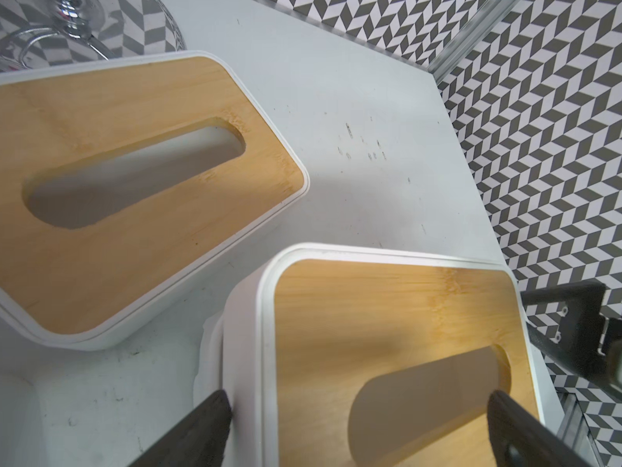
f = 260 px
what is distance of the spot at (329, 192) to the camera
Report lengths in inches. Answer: 12.9 in
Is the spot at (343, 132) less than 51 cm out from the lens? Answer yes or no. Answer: yes
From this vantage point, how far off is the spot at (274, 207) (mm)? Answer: 203 mm
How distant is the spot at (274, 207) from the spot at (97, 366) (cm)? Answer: 14.4 cm
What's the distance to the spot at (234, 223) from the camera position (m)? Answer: 0.182 m
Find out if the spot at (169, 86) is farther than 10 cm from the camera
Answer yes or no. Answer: yes
